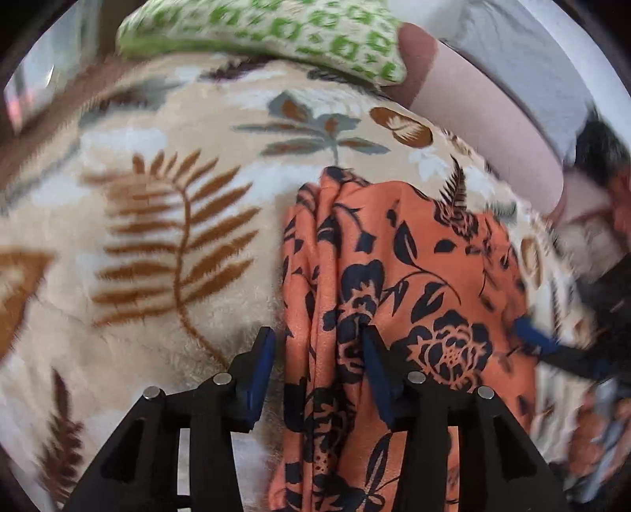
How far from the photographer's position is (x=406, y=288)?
0.131m

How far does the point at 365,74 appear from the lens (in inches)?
11.92

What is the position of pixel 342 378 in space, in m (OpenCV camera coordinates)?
(0.013, 0.049, 0.102)

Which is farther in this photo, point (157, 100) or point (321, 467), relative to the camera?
point (157, 100)

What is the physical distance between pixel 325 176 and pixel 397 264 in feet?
0.234

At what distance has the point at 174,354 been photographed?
0.101 metres

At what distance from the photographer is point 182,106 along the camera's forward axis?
0.616 ft

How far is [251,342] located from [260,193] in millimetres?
108

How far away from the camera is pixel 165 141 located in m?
0.163

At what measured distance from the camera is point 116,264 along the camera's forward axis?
112 mm

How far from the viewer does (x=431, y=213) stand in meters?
0.162

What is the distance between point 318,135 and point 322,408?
0.247 meters

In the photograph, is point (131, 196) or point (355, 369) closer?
point (355, 369)

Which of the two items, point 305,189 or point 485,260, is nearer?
point 305,189

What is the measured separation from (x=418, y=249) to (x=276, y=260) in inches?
3.60

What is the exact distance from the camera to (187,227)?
13.9cm

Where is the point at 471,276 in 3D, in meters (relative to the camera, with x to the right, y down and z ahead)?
(0.114, 0.004, 0.149)

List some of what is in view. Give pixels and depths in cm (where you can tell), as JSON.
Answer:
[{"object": "beige leaf-patterned blanket", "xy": [165, 220], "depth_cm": 13.5}, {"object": "green-and-white pillow", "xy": [268, 31]}]
